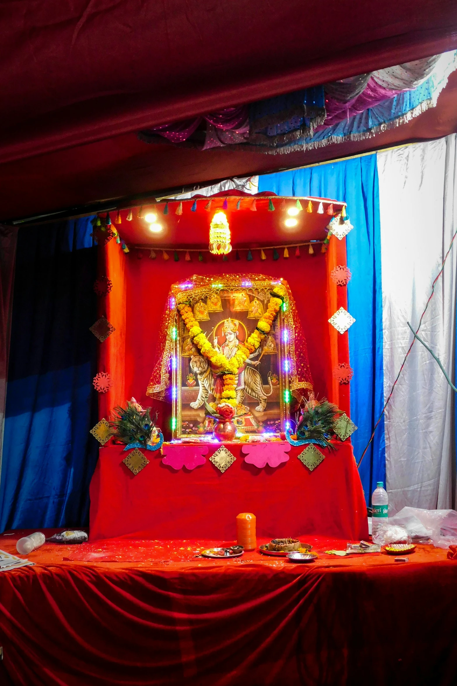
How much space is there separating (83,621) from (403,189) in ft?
14.2

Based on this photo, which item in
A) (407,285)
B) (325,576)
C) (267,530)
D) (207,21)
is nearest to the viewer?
(207,21)

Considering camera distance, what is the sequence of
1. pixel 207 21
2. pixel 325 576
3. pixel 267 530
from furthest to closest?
pixel 267 530 > pixel 325 576 > pixel 207 21

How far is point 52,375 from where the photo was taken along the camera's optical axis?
17.8 feet

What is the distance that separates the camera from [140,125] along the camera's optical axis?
5.93 feet

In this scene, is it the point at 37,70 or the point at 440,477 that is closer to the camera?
the point at 37,70

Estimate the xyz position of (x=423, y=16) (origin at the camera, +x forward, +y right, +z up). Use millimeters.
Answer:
(1516, 543, 908)

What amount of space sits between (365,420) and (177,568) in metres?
2.52

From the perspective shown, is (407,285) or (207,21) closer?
(207,21)

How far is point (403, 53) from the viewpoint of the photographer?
1593 mm

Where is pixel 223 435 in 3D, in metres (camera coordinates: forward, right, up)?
(4.62, -0.04, -0.79)

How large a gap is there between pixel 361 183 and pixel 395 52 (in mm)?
3773

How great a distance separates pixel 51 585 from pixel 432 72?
340 centimetres

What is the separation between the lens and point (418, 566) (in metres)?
2.65

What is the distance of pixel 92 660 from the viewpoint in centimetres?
268

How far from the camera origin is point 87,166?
12.5 feet

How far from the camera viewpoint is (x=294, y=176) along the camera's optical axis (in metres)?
5.42

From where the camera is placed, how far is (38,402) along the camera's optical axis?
536 centimetres

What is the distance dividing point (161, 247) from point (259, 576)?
139 inches

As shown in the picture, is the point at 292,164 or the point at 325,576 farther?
the point at 292,164

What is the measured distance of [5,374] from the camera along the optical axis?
16.0 feet

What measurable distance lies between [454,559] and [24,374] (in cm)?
421

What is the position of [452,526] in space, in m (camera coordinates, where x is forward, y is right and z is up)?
(4.05, 1.67, -1.37)
